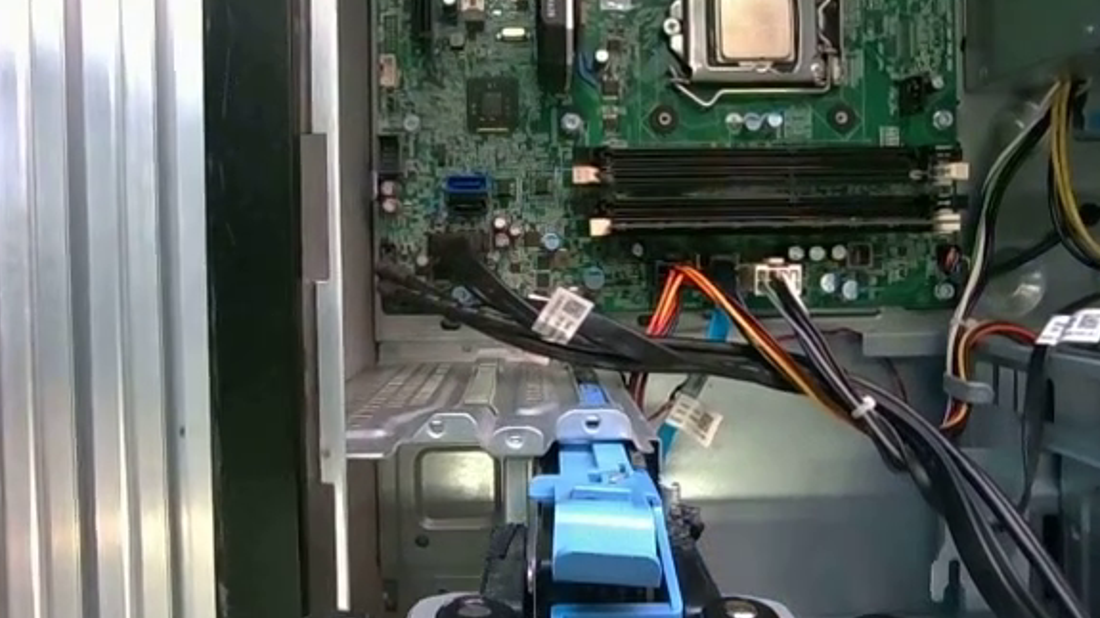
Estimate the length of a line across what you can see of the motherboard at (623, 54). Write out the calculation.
Real span ≈ 24.2 cm
Edge pixels: (377, 54), (955, 54)
Span in pixels = 955 - 377 = 578 px
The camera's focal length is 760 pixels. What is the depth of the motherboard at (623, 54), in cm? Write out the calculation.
Depth = focal length * real span / span in pixels = 760 * 24.2 / 578 = 31.8 cm
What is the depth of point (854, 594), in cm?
33.6
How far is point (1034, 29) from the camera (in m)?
0.28
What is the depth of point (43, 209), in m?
0.33
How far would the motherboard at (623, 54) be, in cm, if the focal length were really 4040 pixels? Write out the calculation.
Depth = focal length * real span / span in pixels = 4040 * 24.2 / 578 = 169.1 cm
